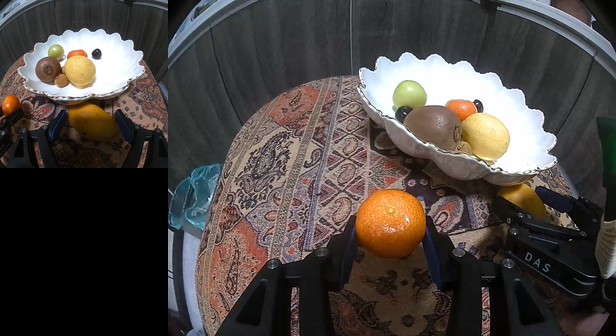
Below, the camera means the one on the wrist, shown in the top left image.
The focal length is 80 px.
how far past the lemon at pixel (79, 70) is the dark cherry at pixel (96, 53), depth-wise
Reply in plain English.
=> It's 7.8 cm deeper.
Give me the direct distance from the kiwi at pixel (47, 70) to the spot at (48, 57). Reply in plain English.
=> It's about 3.1 cm.
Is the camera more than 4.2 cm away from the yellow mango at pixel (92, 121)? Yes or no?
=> Yes.
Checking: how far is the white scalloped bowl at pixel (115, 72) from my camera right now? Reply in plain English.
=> Approximately 17.1 cm.
